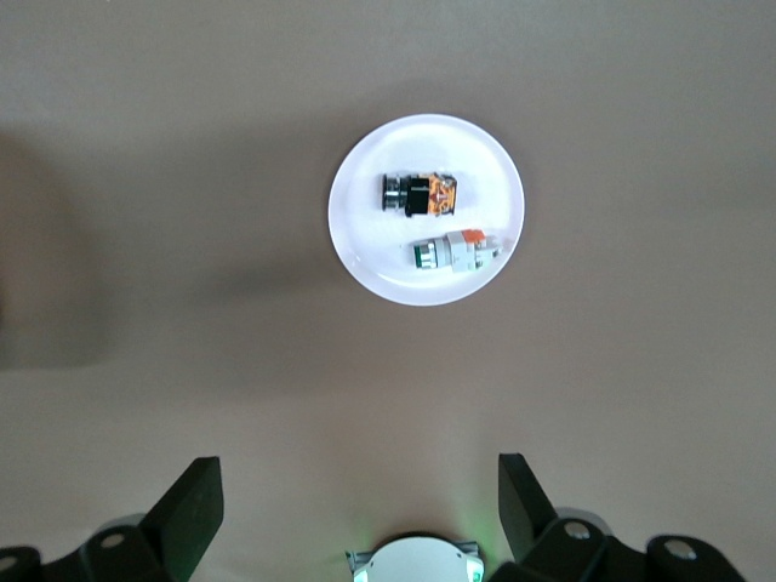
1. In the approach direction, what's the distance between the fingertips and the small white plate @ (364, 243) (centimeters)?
Around 31.6 centimeters
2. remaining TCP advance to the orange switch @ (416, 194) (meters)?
Around 0.277 meters
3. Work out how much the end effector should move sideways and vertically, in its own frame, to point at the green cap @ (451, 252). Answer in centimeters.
7.1 centimeters right and 6.5 centimeters up
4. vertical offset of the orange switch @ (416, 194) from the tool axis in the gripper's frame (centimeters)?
11.8 centimeters up
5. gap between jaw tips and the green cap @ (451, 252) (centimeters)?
Around 30.2 centimeters
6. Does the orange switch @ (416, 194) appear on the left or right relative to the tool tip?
Right
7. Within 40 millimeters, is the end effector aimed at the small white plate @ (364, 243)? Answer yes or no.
No
